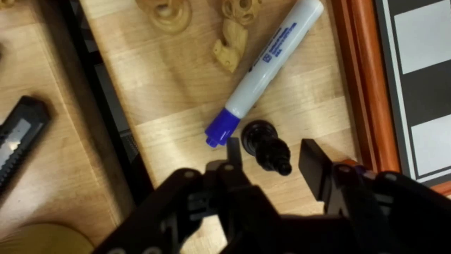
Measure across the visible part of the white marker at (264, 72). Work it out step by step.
Physical size ≈ 1.7 cm
Edge pixels: (253, 64), (272, 79)
Apparent size = sqrt((272 - 253)^2 + (79 - 64)^2) = 24 px
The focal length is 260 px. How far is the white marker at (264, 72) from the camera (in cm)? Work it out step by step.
Depth = focal length * physical size / apparent size = 260 * 1.7 / 24 = 18.4 cm
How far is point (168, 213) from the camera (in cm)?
9.3
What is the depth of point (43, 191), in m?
0.201
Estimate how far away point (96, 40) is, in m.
0.180
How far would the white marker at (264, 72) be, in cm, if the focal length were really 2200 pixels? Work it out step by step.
Depth = focal length * physical size / apparent size = 2200 * 1.7 / 24 = 155.8 cm
